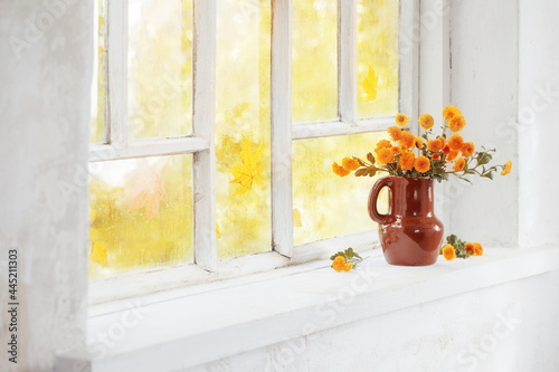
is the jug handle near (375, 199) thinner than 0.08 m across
yes
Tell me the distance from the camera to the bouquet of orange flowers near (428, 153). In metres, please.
2.4
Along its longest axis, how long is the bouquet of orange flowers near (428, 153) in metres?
0.4
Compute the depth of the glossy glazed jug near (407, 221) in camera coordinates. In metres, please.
2.4
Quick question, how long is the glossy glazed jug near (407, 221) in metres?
0.2
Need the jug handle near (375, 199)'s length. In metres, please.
0.1
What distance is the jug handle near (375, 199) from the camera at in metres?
2.4
